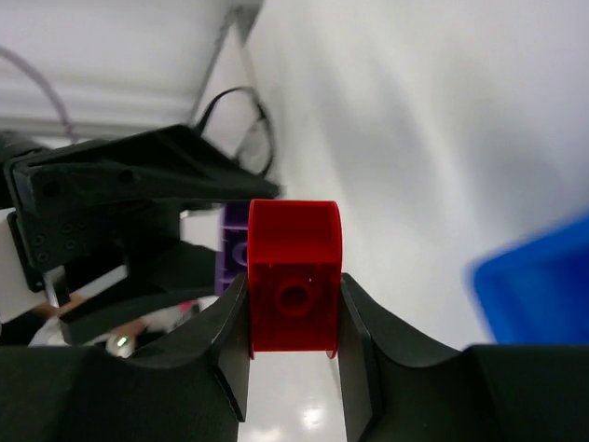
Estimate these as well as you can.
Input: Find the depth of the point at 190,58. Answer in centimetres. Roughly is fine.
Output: About 77 centimeters from the camera.
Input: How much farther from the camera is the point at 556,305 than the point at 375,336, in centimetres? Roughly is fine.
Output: Close to 14 centimeters.
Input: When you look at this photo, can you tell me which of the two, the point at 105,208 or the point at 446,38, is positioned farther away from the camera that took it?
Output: The point at 446,38 is further.
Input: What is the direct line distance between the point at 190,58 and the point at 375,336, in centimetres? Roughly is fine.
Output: About 81 centimeters, straight-line.
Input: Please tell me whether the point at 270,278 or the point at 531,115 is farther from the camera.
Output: The point at 531,115 is the farther one.
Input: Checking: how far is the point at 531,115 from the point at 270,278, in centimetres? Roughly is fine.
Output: It comes to 22 centimeters.
